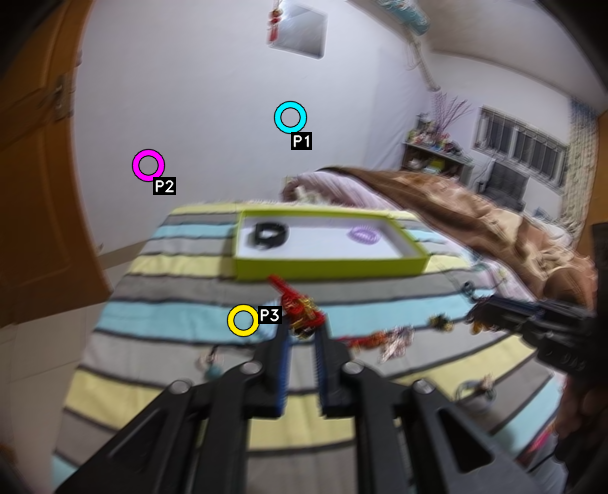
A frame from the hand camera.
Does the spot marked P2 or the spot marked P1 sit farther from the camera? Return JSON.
{"value": "spot marked P1"}
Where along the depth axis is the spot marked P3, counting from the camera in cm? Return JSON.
{"value_cm": 22.8}
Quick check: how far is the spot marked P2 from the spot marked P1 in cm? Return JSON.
{"value_cm": 88.5}
